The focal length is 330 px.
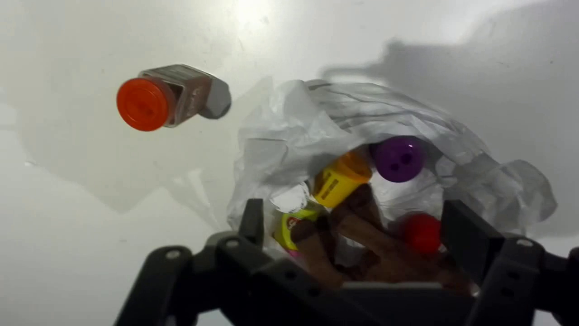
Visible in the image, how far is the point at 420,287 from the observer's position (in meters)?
0.097

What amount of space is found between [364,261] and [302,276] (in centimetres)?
29.4

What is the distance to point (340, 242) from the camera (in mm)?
410

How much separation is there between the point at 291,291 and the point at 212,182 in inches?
13.15

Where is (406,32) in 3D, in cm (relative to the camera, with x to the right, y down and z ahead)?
(11.2, -12.9, 32.4)

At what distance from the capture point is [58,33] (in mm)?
357

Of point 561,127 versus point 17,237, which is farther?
point 17,237

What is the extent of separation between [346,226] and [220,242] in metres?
0.258

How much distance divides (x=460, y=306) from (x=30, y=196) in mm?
526

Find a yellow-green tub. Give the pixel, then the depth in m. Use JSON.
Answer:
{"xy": [287, 230], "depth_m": 0.371}

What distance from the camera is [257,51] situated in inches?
13.55

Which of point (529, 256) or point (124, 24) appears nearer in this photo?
point (529, 256)

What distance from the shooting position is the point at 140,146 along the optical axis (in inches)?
15.59

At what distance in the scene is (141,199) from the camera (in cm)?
42.4

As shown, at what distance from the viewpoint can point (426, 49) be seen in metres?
0.327

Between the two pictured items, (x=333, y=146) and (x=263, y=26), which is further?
(x=263, y=26)

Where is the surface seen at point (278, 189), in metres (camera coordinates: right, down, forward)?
(-0.010, 0.019, 0.270)

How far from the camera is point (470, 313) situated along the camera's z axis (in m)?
0.076
